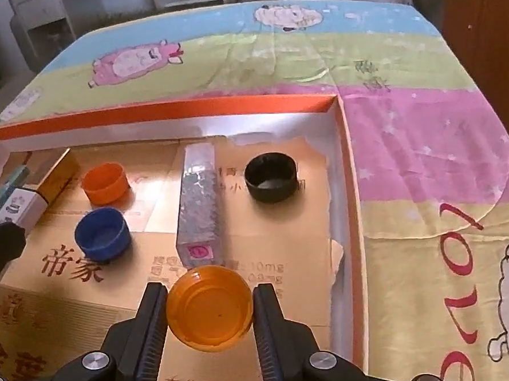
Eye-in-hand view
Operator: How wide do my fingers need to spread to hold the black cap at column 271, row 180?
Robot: 2.9 cm
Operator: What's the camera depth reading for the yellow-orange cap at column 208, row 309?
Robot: 11.8 cm
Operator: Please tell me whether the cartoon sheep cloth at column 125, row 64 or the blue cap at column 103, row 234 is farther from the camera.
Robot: The cartoon sheep cloth
